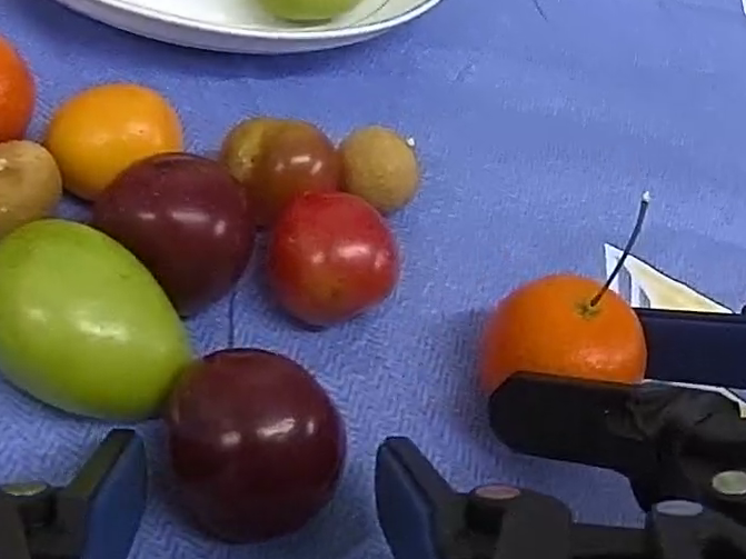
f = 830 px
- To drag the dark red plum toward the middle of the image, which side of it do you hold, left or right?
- right
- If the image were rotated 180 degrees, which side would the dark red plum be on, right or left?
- right
